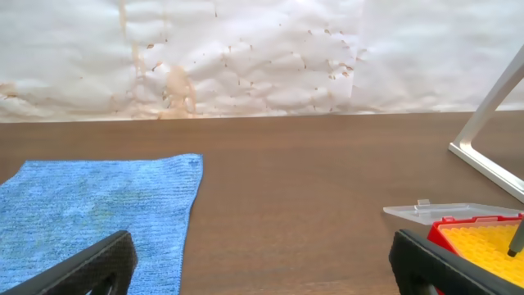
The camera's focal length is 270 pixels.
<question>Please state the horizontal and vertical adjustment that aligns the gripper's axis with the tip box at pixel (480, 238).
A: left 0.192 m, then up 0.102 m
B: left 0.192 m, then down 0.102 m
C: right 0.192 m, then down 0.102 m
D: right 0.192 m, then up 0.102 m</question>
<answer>C</answer>
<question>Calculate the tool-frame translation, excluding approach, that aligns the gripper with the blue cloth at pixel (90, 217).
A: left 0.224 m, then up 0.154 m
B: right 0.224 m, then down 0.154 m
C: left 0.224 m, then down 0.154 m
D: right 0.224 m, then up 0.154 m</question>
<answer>C</answer>
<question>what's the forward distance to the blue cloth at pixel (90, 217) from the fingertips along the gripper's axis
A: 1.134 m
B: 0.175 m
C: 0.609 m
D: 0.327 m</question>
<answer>B</answer>
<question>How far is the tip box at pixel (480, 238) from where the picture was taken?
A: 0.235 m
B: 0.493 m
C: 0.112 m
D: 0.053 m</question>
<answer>A</answer>
